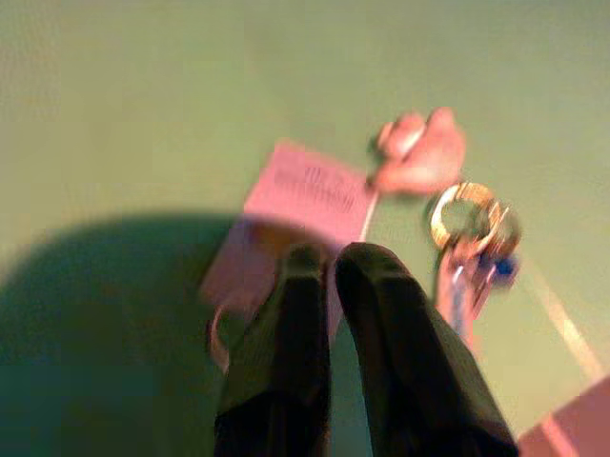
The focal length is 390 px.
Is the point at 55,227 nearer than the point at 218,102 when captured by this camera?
Yes

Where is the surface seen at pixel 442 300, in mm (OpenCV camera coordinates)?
(58, 31, 168)

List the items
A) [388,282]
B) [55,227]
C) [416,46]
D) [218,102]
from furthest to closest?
1. [416,46]
2. [218,102]
3. [55,227]
4. [388,282]

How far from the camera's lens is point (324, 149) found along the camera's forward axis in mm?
189

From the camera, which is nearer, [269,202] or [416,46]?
[269,202]

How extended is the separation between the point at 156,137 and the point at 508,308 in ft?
0.587

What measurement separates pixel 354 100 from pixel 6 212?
6.48 inches

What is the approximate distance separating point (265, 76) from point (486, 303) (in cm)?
15.6

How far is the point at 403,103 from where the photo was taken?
0.703ft

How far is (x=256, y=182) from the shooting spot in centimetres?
17.5

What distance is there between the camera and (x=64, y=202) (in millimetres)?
152

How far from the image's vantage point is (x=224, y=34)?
21.0 centimetres

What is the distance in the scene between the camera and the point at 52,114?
169mm

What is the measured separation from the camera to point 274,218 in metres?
0.167

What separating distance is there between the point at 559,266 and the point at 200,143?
18.7 cm

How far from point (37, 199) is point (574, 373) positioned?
238mm

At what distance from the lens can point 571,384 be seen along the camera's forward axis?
0.560 ft

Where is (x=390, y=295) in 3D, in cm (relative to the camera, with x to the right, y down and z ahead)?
(1.6, 1.3, 7.4)

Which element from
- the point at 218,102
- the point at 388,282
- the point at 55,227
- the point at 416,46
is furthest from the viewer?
the point at 416,46

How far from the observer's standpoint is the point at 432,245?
18.0 centimetres

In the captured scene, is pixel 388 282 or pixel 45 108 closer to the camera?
pixel 388 282

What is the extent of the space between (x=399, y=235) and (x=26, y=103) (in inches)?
6.91

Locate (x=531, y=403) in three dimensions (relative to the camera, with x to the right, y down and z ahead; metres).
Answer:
(0.095, 0.074, 0.164)
